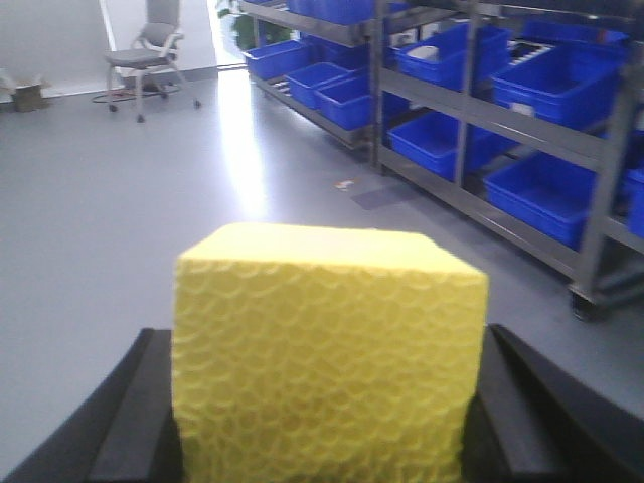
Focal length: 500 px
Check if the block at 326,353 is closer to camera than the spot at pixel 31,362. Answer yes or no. yes
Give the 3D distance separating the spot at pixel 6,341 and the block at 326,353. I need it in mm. 1981 millimetres
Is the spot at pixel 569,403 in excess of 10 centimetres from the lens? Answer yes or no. no
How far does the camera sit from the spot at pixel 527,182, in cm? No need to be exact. 206 centimetres
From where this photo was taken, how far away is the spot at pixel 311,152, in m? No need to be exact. 3.09 metres
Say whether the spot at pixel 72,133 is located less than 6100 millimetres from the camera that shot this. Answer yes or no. yes
